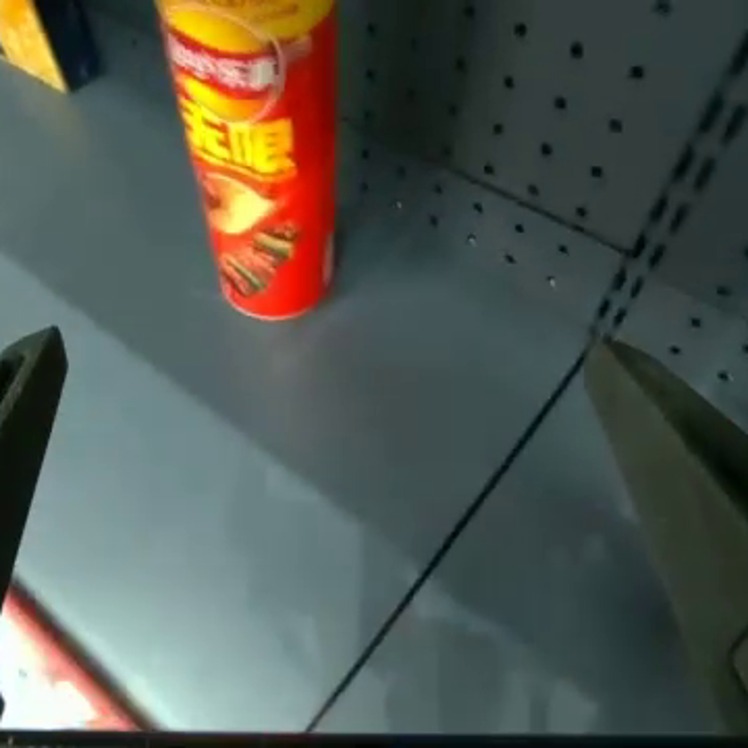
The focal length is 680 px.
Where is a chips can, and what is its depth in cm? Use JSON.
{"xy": [250, 48], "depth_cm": 24.2}
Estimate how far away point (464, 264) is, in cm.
40.4
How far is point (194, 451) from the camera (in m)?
0.36
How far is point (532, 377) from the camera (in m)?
0.37
